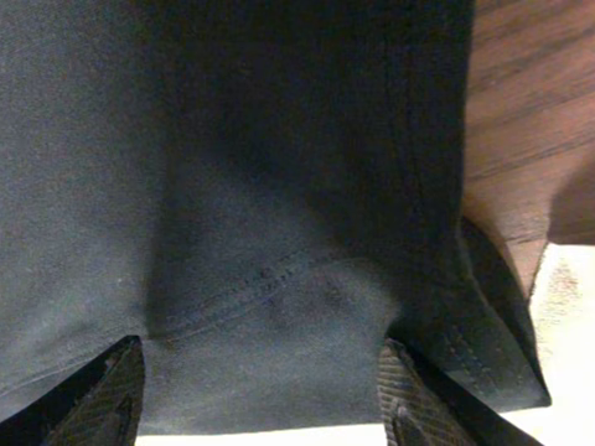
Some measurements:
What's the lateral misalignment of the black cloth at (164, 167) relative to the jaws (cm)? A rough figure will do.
It's 2 centimeters to the left.
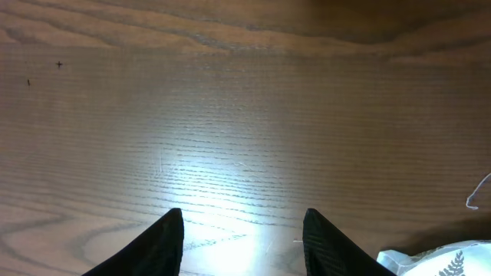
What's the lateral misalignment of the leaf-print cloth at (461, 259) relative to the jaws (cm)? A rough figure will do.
It's 20 centimeters to the right.
